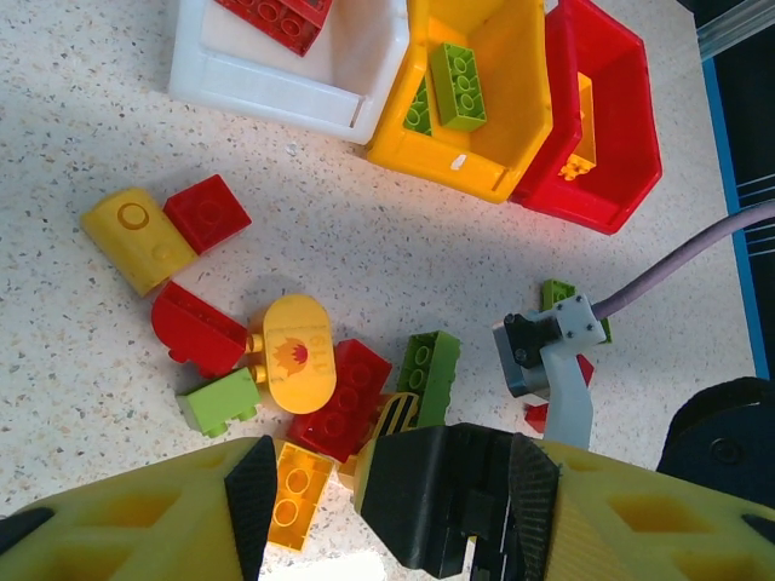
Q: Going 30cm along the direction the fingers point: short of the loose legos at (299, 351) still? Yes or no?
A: No
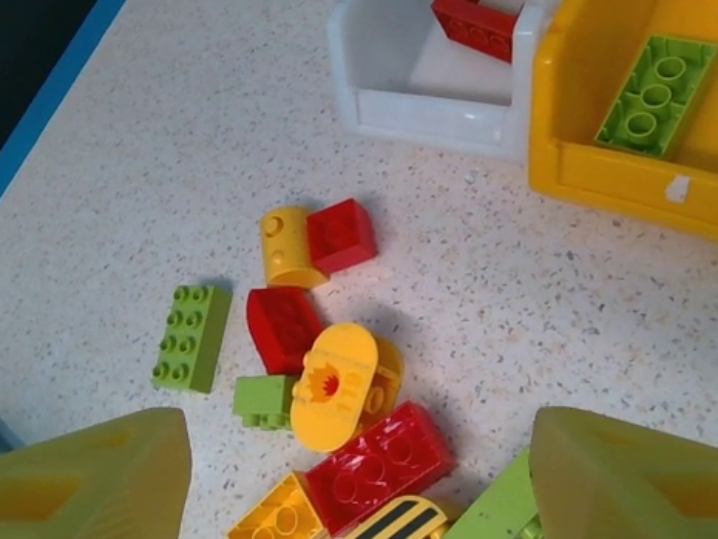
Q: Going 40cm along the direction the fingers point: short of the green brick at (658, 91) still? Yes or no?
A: No
